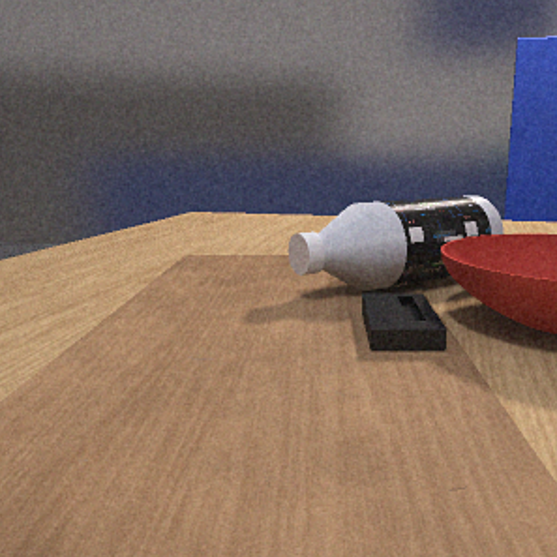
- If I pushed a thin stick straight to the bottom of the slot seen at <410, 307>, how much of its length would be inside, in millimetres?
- 5 mm
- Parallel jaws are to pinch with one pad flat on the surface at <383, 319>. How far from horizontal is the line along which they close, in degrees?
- 89°
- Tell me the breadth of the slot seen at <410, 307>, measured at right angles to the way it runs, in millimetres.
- 10 mm
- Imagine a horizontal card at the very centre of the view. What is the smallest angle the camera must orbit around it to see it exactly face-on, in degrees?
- 77°
